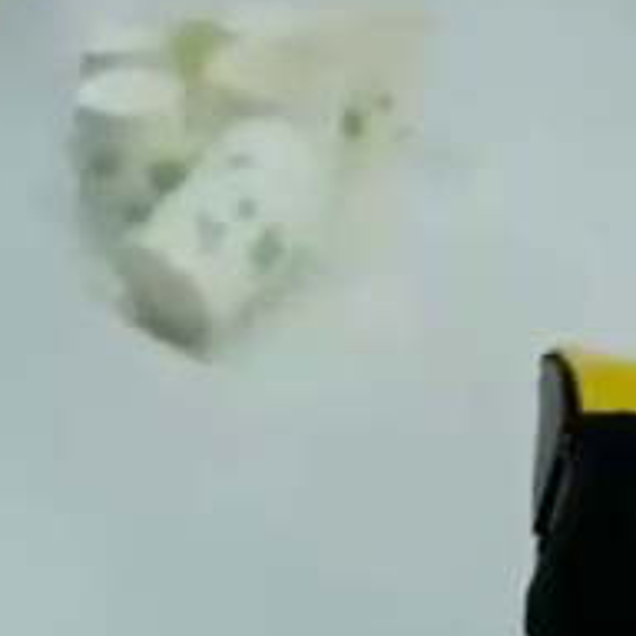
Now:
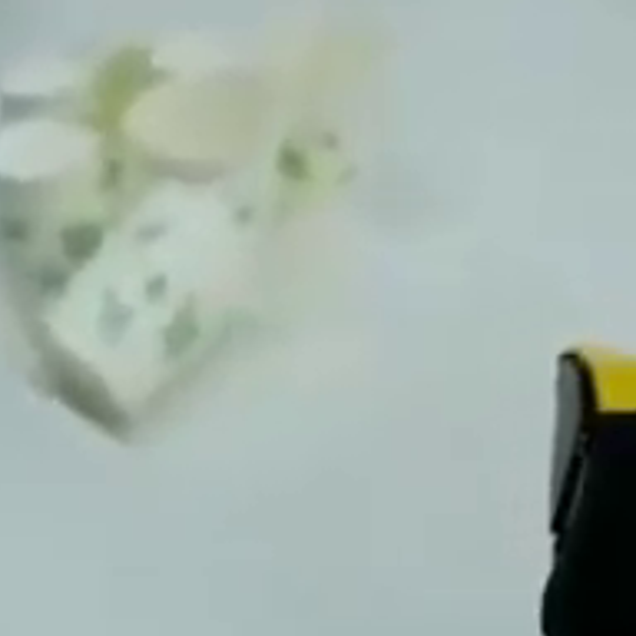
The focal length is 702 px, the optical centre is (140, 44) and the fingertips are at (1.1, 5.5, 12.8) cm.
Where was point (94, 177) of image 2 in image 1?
[178, 120]
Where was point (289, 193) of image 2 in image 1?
[349, 152]
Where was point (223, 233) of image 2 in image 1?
[303, 167]
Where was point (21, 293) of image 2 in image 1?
[104, 225]
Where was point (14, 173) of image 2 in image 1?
[109, 108]
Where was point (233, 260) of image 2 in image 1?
[310, 194]
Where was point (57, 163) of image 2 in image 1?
[146, 104]
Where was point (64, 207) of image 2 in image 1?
[153, 142]
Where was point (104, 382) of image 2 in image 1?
[198, 290]
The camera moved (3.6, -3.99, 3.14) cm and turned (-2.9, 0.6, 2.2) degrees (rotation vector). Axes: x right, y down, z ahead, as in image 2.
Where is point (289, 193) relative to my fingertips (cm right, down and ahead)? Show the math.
Same point in image 1: (349, 152)
Lens distortion: small
With the camera's turn undone = (349, 152) rotated by (2.9, -0.6, -2.2) degrees = (343, 108)
Disparity in y = 108 − 193 = -85 px
Pixels from centre = 108 − 44 = 64 px
Depth = (focal length × move down − pixels from centre × move ahead) / disparity = (702 × (-3.99) − 64 × 3.14) / (-85) = (-2800.98 − 200.96) / (-85) = -3001.94 / (-85) = 35.3 cm
Right of the camera ≈ 7.7 cm
Down from the camera ≈ 7.7 cm
Offset = (right, down, depth) − fingertips = (7.7, 7.7, 35.3) − (1.1, 5.5, 12.8) = (6.6, 2.2, 22.5) cm
Between the fingers? no
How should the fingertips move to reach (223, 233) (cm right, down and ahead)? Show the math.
Same point in image 1: (303, 167)
Lens distortion: small
With the camera's turn undone = (303, 167) rotated by (2.9, -0.6, -2.2) degrees = (298, 124)
Disparity in y = 124 − 233 = -109 px
Pixels from centre = 124 − 44 = 80 px
Depth = (focal length × move down − pixels from centre × move ahead) / disparity = (702 × (-3.99) − 80 × 3.14) / (-109) = (-2800.98 − 251.2) / (-109) = -3052.18 / (-109) = 28.0 cm
Right of the camera ≈ 3.4 cm
Down from the camera ≈ 7.8 cm
Offset = (right, down, depth) − fingertips = (3.4, 7.8, 28.0) − (1.1, 5.5, 12.8) = (2.3, 2.3, 15.2) cm
Between the fingers? no
